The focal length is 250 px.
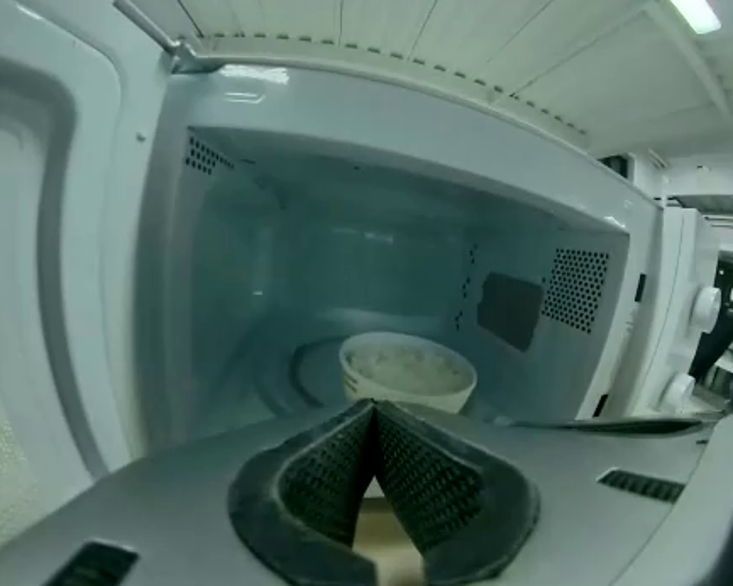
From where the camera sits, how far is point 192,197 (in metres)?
0.110

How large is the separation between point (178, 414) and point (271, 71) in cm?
18.2

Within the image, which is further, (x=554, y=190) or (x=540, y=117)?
(x=540, y=117)

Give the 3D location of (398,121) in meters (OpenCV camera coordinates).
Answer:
(0.014, -0.077, 0.100)

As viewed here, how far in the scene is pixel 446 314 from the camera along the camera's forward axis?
0.413m

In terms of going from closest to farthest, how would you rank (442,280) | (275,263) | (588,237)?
(588,237) → (275,263) → (442,280)

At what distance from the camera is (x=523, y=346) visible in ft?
0.771

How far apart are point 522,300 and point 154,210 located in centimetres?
30.7

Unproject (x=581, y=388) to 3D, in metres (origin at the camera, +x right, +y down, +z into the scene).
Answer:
(0.168, 0.078, 0.160)

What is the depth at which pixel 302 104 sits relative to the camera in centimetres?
9.4

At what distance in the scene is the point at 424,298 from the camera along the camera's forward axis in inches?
16.06

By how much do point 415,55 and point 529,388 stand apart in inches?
120.18

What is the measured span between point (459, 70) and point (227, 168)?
312.8 cm

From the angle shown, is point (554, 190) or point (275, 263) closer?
point (554, 190)

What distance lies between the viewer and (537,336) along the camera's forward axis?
0.719 ft

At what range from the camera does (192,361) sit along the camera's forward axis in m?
0.134

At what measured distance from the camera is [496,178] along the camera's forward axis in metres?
0.112

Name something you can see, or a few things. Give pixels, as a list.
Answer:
- bowl [408,371]
